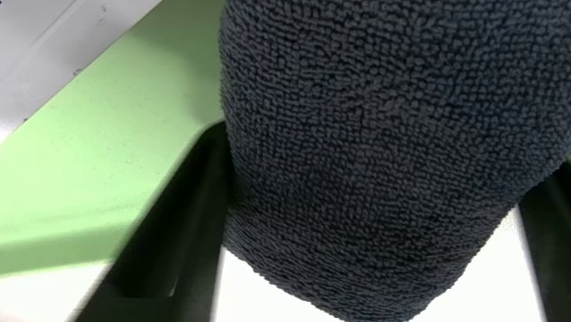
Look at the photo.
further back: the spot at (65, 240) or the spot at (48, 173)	the spot at (65, 240)
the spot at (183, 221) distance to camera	0.098 meters
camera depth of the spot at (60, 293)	0.265 meters
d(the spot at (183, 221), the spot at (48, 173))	0.107 meters
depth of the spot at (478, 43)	0.075 meters
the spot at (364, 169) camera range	0.097 meters
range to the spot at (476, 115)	0.084 meters
